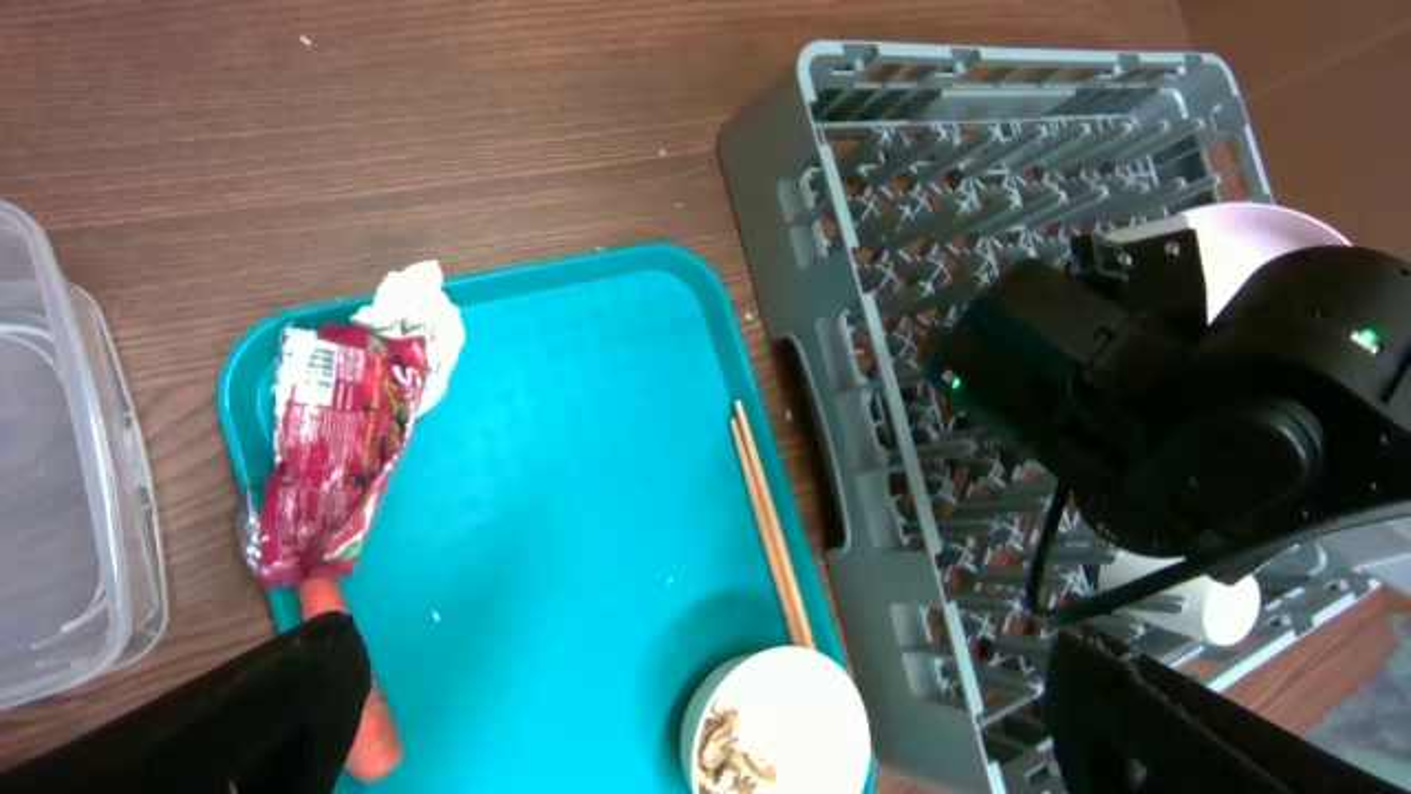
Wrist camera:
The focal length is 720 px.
Someone sharing the camera's viewpoint is told to glance toward the red wrapper. With 12 o'clock straight ahead, should they glance nearer 3 o'clock or 9 o'clock?
A) 9 o'clock B) 3 o'clock
=> A
If the two vertical halves of the frame changed places, would the red wrapper be found to the left of the centre line?
A) no B) yes
=> A
